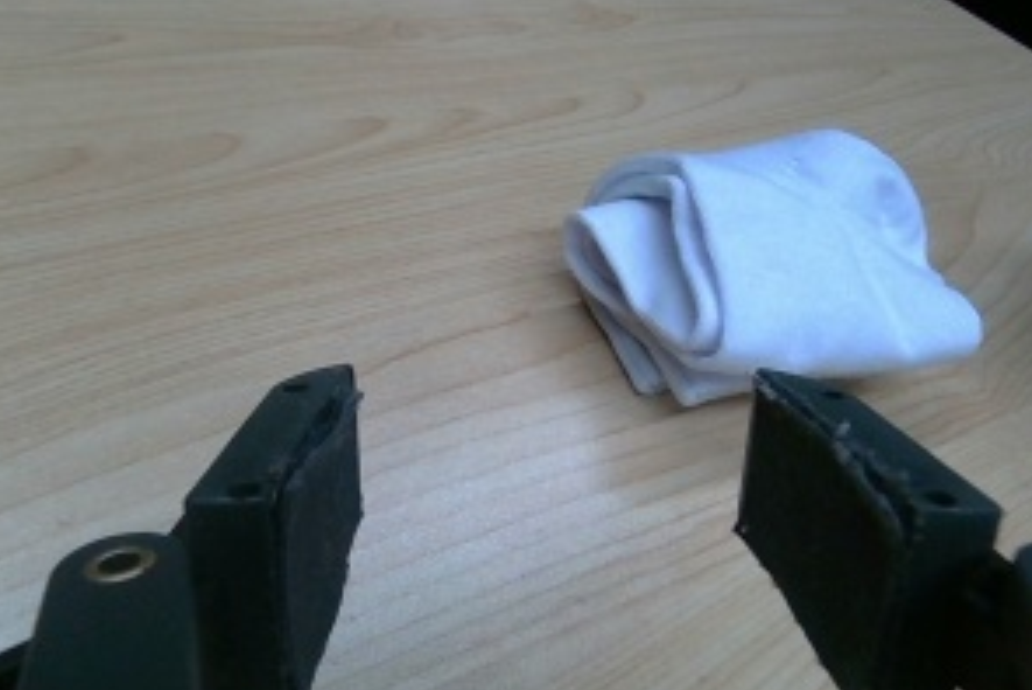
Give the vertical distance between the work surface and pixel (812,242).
Its height is 41mm.
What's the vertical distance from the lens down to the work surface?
It's 140mm up.
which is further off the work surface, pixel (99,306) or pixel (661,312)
It's pixel (661,312).
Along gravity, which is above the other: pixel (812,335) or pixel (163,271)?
Pixel (812,335) is higher.
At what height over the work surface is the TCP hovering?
I'd estimate 53mm.
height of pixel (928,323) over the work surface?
It's 31mm up.
